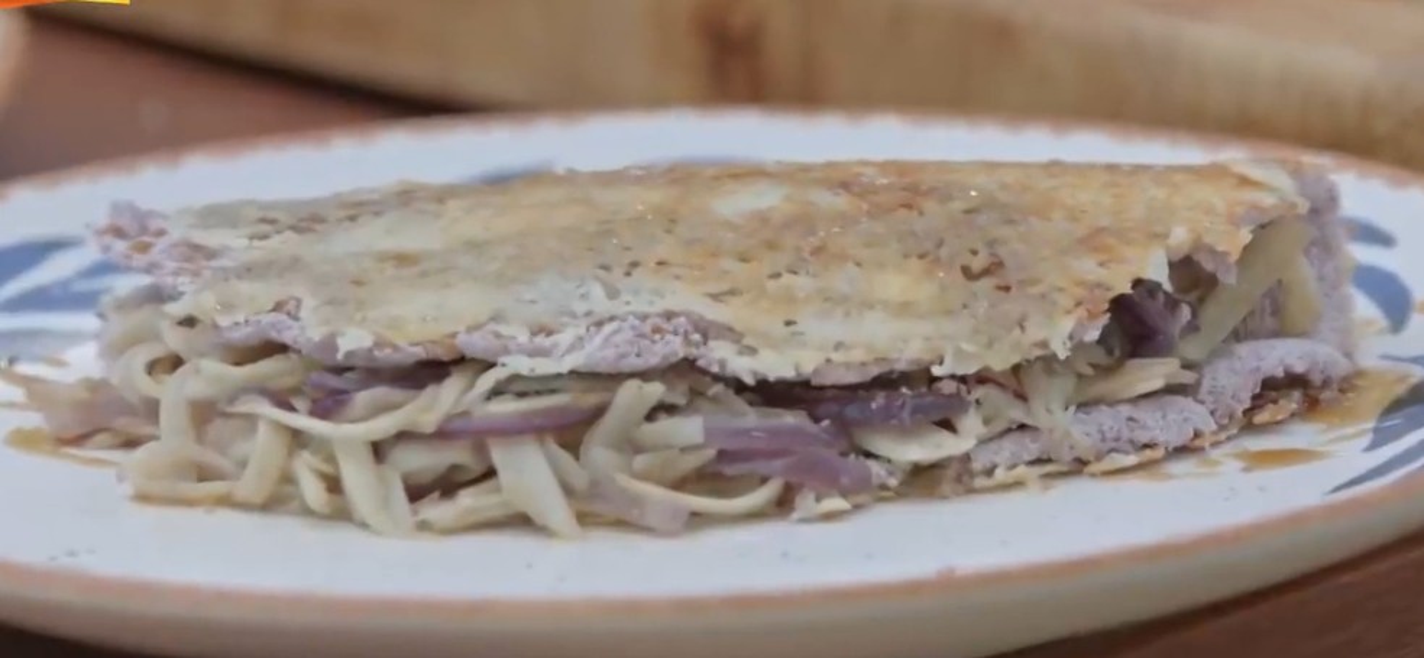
Camera distance of the folded tapioca crepe at (706, 333)? [m] Tell me briefly.
Answer:
Close to 0.386 metres.
What is the direct line distance between the folded tapioca crepe at (706, 333) and the surface at (1018, 268)? [m] Answer in a sentence.
Answer:
My estimate is 0.050 metres.
So how far away from us is the surface at (677, 216) in this picture? [m] Tell me briefly.
Answer:
0.420 metres.
Where along the depth axis is the surface at (882, 368), counting from the camera? [m] Tell me briefly.
Answer:
Around 0.386 metres.
please estimate depth for the surface at (1018, 268)
[m] Answer in a sentence.
Answer:
The surface at (1018, 268) sits about 0.401 metres away.
